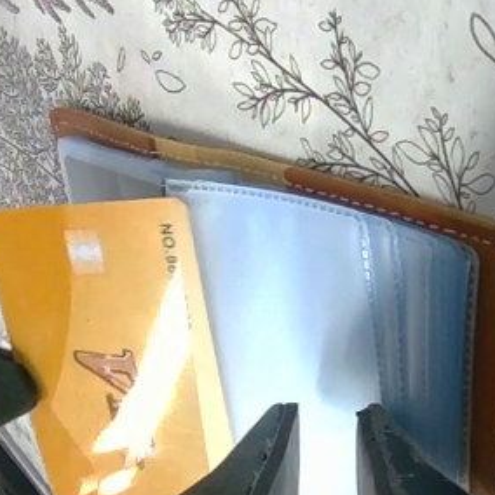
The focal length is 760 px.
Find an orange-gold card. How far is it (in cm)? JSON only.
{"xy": [94, 274], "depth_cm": 17.5}
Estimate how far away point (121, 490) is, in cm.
19.8
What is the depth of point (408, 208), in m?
0.130
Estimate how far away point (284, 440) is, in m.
0.121
